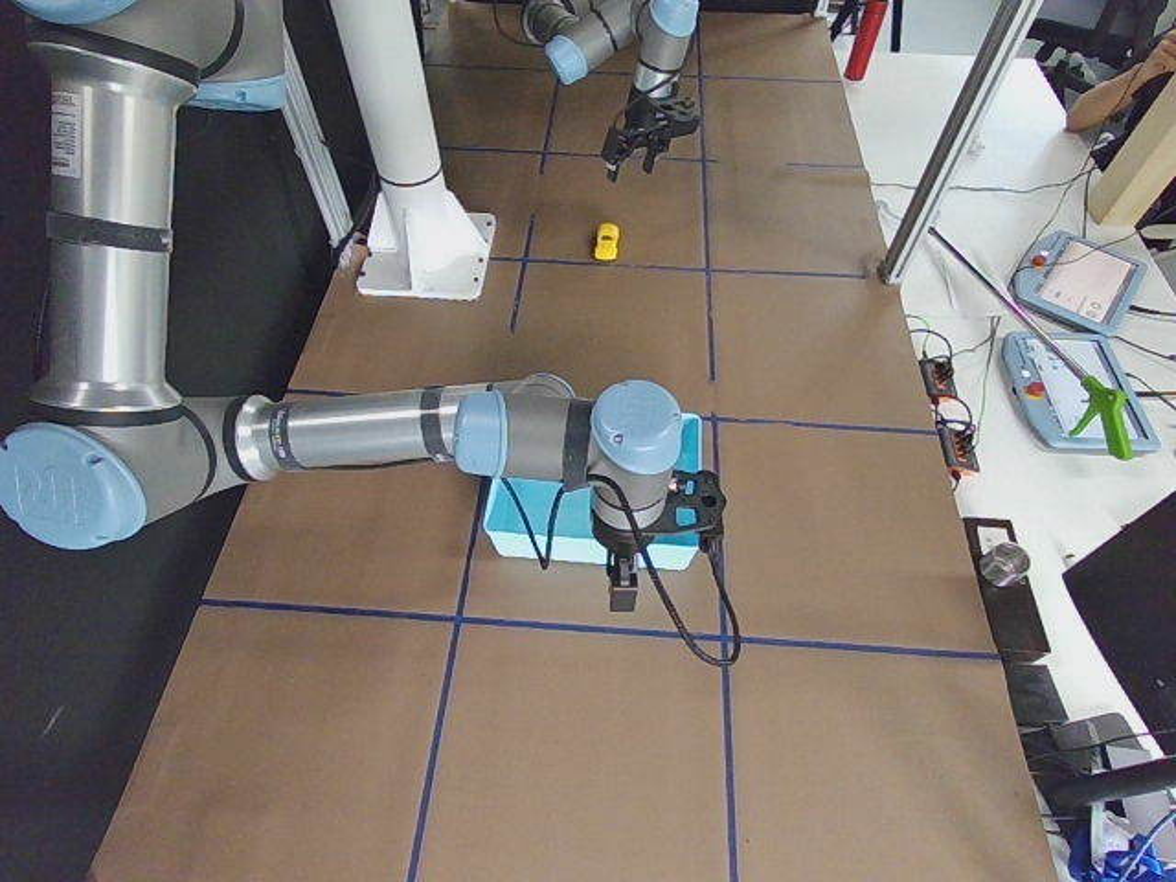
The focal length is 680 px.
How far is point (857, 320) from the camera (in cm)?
138.4
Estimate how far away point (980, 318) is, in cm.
152.0
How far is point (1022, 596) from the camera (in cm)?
108.5
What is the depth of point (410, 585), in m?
1.056
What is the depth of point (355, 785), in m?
0.897
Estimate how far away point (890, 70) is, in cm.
216.0
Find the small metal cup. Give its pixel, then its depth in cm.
(1006, 563), 108.8 cm
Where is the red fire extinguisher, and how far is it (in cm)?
(870, 26), 199.1 cm
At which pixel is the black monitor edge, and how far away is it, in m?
(1123, 590), 0.905 m
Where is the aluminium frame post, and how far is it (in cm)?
(956, 146), 117.4 cm
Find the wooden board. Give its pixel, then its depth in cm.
(1142, 166), 160.0 cm
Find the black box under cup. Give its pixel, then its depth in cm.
(1015, 620), 106.0 cm
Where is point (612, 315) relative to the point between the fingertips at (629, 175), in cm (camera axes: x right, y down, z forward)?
-3.0, 26.2, 6.3
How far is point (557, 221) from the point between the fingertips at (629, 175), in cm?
28.0
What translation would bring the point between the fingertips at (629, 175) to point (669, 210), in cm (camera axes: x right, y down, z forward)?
11.1, -1.6, 26.0
